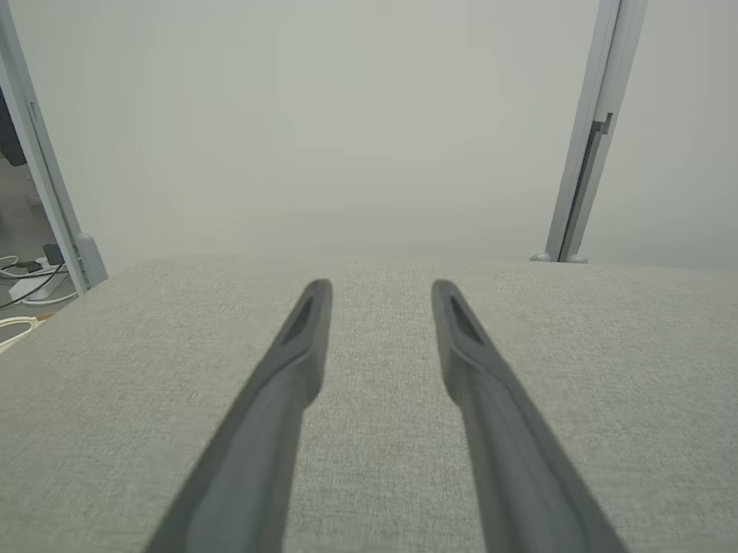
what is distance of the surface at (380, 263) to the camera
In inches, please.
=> 17.0
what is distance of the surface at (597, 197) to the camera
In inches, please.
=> 26.1
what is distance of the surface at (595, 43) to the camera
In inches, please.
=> 21.4
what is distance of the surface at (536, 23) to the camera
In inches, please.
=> 21.4
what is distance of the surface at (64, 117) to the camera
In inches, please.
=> 28.6
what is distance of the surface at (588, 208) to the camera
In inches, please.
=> 26.7
